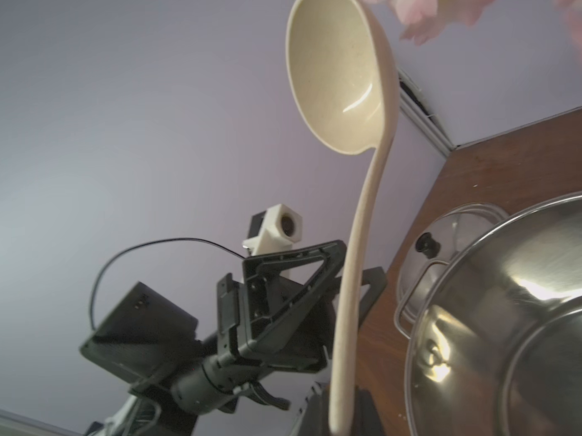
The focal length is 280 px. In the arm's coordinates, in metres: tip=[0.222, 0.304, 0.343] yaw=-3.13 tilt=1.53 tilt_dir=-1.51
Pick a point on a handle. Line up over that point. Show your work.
Handle: at (350, 327)
Going straight down, the gripper lands: below the picture
Gap right in the picture ≈ 0.021 m
Gap up in the picture ≈ 0.012 m
Picture right, in the arm's axes = (cos(yaw), sin(yaw)) = (cos(-3.13), sin(-3.13)) = (-1.000, -0.012)
Picture up, in the arm's axes = (-sin(yaw), cos(yaw)) = (0.012, -1.000)
Move = gap right × picture right + gap up × picture up = 0.021 × (-1.000, -0.012) + 0.012 × (0.012, -1.000) = (-0.021, -0.012) m
New position = tip + move = (0.222, 0.304) + (-0.021, -0.012) = (0.201, 0.292) m
Distance to move = √((-0.021)² + (-0.012)²) = 0.024 m
Lined up before moving (within 0.02 m)? 0.024 ≥ 0.02, so no
